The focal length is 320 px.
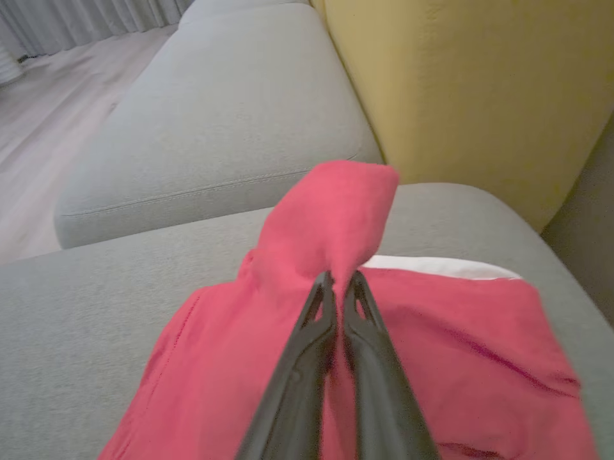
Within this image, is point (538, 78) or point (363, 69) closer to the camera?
point (538, 78)

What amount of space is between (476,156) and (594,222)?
0.863 feet

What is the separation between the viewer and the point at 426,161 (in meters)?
0.44

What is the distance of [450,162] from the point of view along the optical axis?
1.405 ft

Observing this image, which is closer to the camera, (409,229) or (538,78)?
(409,229)

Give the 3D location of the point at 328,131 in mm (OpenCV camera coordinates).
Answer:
(35, -158, 520)

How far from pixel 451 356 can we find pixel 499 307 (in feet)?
0.20

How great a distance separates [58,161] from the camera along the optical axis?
1451 millimetres

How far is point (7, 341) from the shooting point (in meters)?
0.29

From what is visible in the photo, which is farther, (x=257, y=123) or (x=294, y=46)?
(x=294, y=46)

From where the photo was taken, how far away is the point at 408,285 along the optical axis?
22.4 cm

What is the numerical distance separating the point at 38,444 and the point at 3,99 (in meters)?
3.07

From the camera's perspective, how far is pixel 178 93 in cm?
68.0

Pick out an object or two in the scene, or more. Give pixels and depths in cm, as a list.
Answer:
- garment (469, 339): 17.8 cm
- grey sofa cushion (22, 332): 29.1 cm

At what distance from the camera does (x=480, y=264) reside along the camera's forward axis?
23.7 cm

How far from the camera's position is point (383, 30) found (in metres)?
0.45

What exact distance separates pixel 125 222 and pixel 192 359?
0.35m

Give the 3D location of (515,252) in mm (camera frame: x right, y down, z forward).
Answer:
(195, 20, 277)
